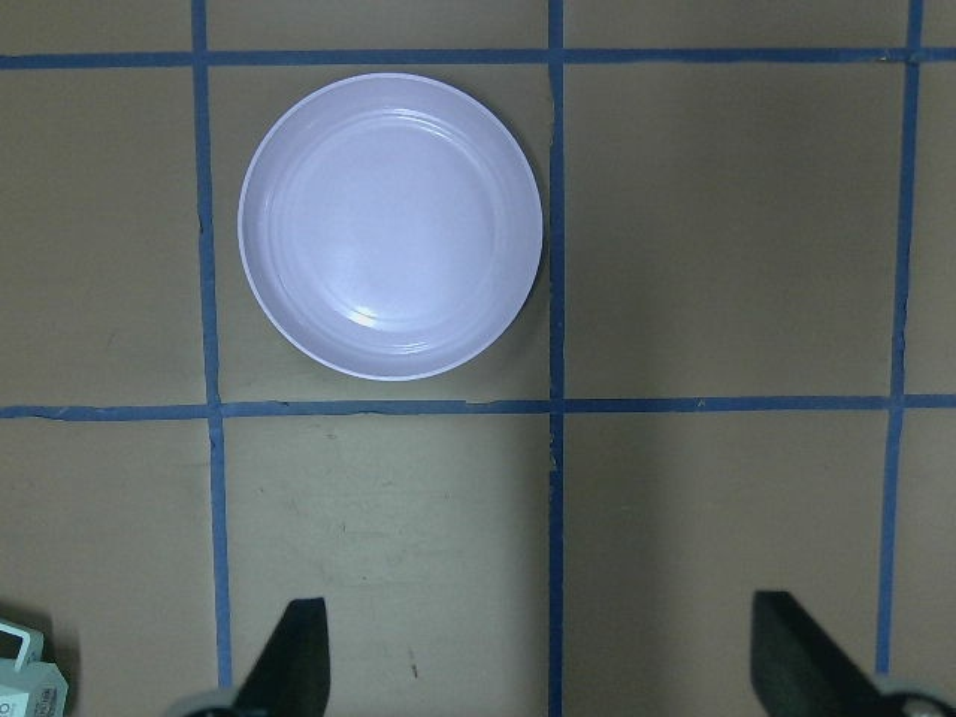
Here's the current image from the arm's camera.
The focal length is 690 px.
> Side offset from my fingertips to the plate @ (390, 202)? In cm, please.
left by 7.8
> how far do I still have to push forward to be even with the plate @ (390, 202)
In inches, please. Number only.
13.1
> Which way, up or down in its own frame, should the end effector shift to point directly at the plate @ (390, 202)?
up
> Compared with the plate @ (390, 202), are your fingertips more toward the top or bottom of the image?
bottom
